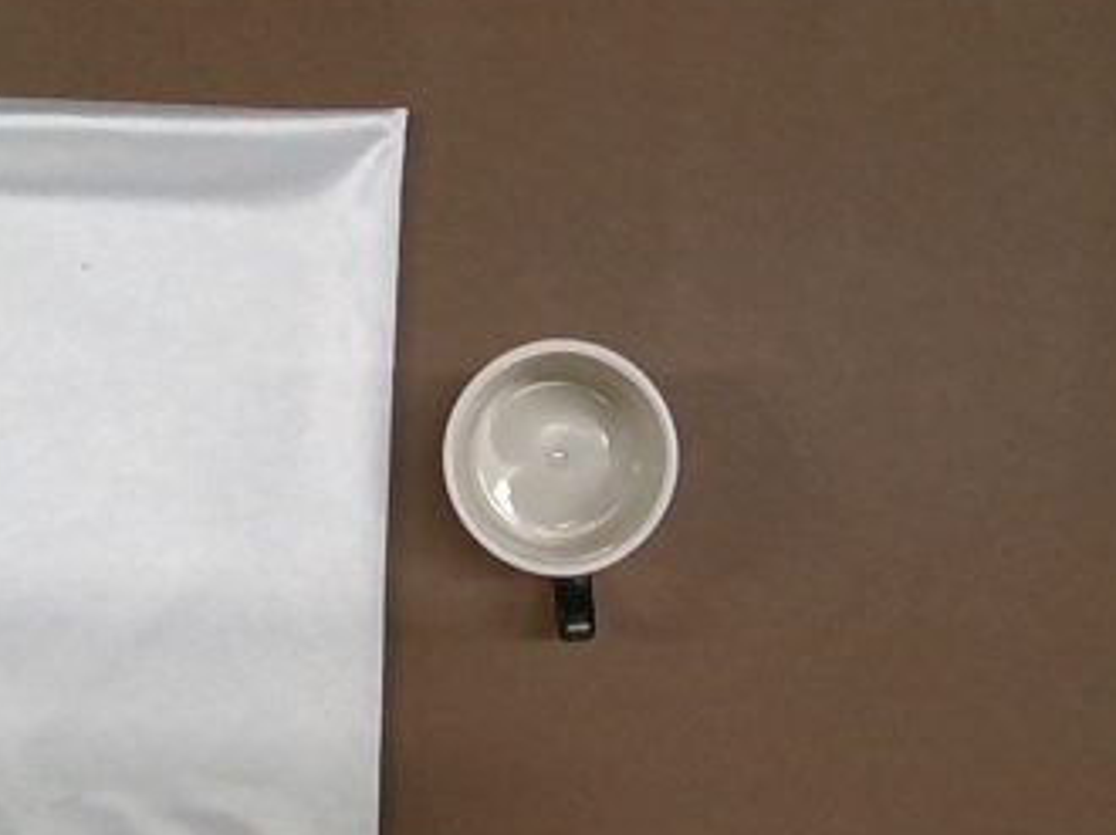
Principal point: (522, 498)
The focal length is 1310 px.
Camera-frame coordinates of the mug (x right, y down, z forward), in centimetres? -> (1.9, -2.5, 60.7)
